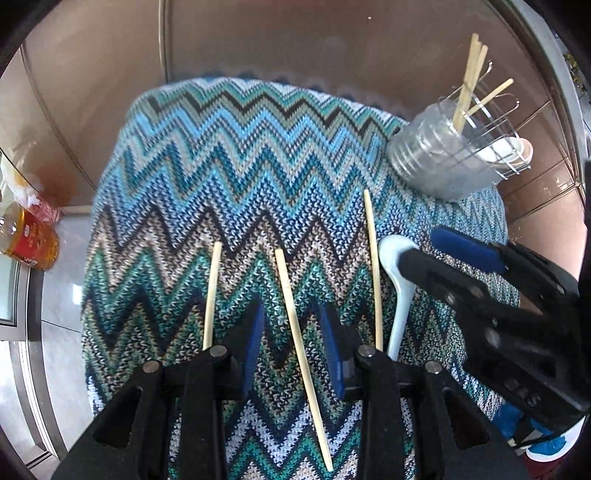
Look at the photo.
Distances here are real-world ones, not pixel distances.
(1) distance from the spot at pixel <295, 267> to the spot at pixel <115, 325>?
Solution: around 5.4 inches
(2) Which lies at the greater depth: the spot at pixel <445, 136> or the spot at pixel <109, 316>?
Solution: the spot at pixel <445, 136>
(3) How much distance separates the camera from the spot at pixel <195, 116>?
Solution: around 7.0 inches
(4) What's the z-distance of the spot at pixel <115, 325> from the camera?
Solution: around 4.4 inches
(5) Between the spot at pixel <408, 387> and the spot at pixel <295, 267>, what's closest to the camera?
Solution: the spot at pixel <408, 387>
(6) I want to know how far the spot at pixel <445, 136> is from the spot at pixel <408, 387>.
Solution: around 7.8 inches
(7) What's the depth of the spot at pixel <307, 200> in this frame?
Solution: around 7.2 inches
